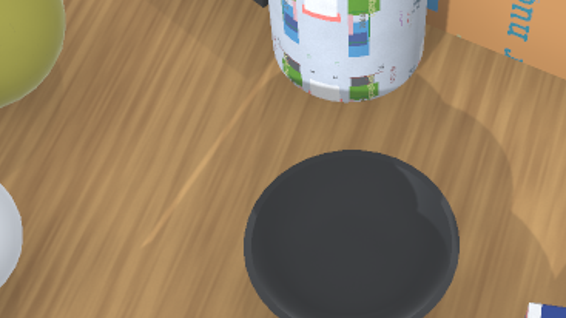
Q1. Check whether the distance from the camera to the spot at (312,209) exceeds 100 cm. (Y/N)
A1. N

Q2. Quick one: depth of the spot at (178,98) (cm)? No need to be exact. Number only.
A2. 51

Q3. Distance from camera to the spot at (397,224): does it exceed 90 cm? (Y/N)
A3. N

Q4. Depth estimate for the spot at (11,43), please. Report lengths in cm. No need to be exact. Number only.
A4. 46

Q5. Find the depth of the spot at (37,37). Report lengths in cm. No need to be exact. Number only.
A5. 47

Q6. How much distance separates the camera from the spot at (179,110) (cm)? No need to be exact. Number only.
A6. 50

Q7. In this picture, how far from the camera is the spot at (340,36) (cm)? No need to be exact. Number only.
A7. 45

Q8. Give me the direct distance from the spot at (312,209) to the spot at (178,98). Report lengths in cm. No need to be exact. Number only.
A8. 9

